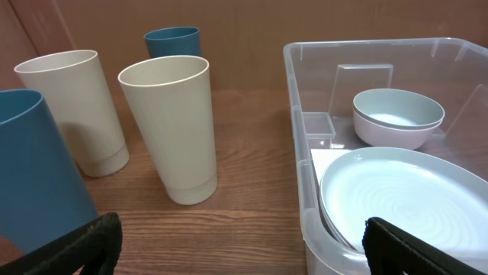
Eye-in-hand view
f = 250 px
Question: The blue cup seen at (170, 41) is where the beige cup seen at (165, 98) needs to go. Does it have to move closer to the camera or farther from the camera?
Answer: Farther

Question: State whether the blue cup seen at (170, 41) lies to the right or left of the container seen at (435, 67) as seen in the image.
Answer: Left

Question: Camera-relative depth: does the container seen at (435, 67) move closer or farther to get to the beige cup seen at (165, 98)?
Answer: Closer

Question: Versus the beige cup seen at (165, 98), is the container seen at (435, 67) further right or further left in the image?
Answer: Right

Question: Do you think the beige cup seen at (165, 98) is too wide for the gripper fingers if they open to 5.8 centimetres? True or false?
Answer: True

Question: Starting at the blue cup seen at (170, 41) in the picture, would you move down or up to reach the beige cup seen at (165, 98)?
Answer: Down

